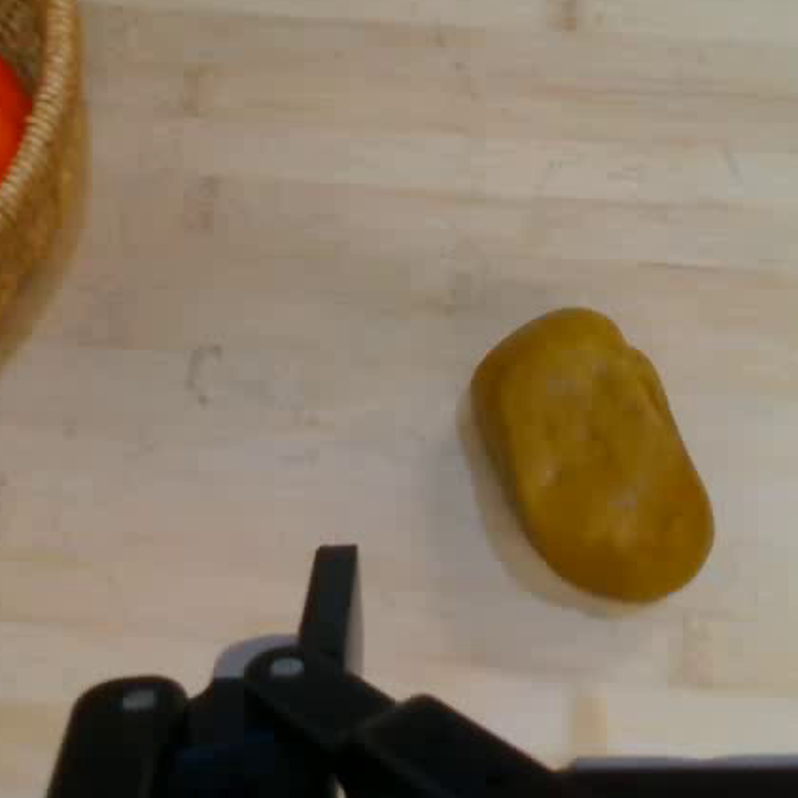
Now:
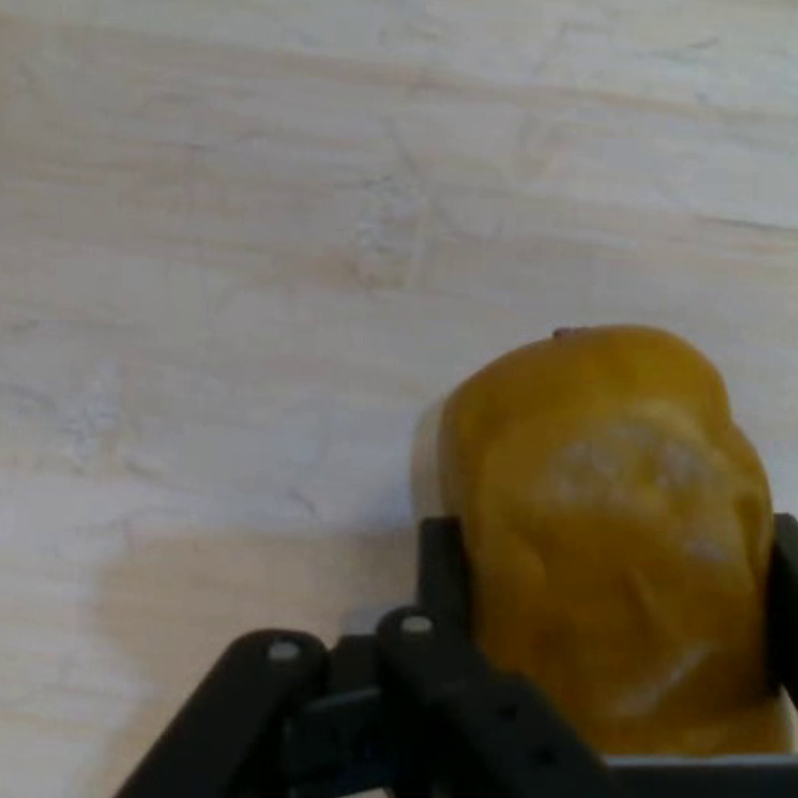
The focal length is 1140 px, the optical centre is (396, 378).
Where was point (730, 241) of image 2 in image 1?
[657, 275]
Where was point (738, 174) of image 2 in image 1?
[659, 238]
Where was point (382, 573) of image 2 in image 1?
[465, 473]
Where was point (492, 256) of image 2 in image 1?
[518, 291]
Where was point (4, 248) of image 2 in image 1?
[231, 304]
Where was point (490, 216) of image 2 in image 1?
[515, 269]
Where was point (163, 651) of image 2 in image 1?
[337, 524]
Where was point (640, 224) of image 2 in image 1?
[603, 269]
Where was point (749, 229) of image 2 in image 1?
[668, 268]
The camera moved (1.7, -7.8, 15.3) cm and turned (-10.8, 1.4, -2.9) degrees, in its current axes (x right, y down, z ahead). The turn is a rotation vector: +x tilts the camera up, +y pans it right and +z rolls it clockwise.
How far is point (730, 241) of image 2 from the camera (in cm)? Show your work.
Match in image 1: (657, 275)
Lens distortion: small
With the camera's turn undone = (657, 275) rotated by (10.8, -1.4, 2.9) degrees = (647, 66)
Parallax in y = 66 - 241 = -175 px
Pixels from centre = 66 - 378 = -312 px
Depth = (focal length * move down - pixels from centre * move ahead) / parallax = (1140 * (-7.8) - (-312) * 15.3) / (-175) = (-8892 - (-4773.6)) / (-175) = -4118.4 / (-175) = 23.5 cm
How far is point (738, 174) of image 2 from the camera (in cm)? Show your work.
Match in image 1: (659, 238)
Lens distortion: small
With the camera's turn undone = (659, 238) rotated by (10.8, -1.4, 2.9) degrees = (652, 27)
Parallax in y = 27 - 174 = -147 px
Pixels from centre = 27 - 378 = -351 px
Depth = (focal length * move down - pixels from centre * move ahead) / parallax = (1140 * (-7.8) - (-351) * 15.3) / (-147) = (-8892 - (-5370.3)) / (-147) = -3521.7 / (-147) = 24.0 cm
